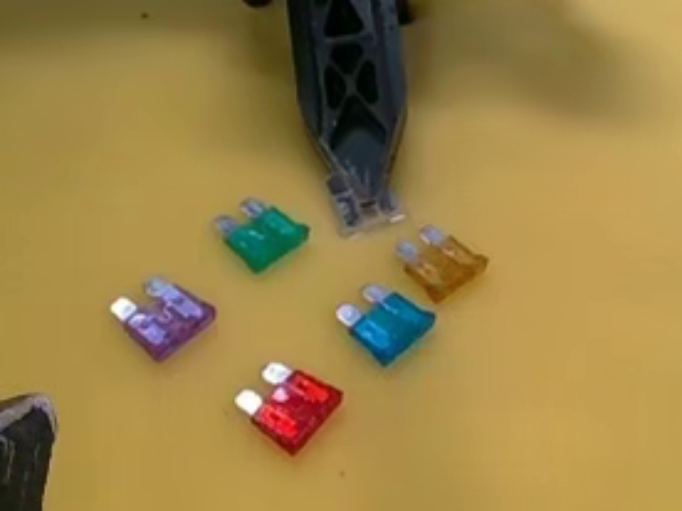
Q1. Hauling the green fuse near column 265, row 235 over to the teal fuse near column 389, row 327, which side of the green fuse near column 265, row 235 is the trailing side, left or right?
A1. left

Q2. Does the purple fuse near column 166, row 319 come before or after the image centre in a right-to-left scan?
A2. after

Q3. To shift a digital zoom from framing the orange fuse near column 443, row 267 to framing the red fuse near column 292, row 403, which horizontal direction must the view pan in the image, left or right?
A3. left

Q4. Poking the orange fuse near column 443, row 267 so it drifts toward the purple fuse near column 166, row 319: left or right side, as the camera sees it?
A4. right

